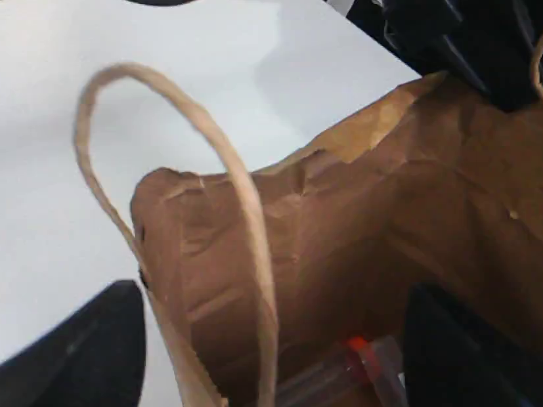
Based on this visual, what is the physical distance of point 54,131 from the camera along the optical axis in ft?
2.28

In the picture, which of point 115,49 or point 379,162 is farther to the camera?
point 115,49

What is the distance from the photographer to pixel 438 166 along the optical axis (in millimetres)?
340

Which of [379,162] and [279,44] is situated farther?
[279,44]

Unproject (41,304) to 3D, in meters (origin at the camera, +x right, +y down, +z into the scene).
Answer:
(-0.198, 0.087, 0.522)

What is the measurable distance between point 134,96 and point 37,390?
2.339 feet

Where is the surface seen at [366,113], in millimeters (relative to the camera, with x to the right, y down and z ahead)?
(49, -46, 306)

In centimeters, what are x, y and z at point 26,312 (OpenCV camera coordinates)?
(-20.7, 9.2, 51.6)

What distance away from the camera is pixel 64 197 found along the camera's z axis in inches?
24.34

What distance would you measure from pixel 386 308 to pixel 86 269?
0.28 meters

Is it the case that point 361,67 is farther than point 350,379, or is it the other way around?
point 361,67

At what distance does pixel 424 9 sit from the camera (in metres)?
0.26

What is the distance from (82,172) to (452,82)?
43.9 centimetres

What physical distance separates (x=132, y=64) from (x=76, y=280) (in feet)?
1.17

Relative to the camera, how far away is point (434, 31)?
0.885ft

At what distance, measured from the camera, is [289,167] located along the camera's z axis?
0.31 metres

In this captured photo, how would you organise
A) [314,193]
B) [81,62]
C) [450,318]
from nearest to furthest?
[450,318]
[314,193]
[81,62]

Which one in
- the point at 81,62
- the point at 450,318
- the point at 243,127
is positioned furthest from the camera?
the point at 81,62

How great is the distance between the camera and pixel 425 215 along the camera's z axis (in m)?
0.36

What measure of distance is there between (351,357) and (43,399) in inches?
16.19

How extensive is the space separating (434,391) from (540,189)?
22.5cm

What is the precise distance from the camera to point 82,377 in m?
0.09

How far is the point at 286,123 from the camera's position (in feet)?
2.38
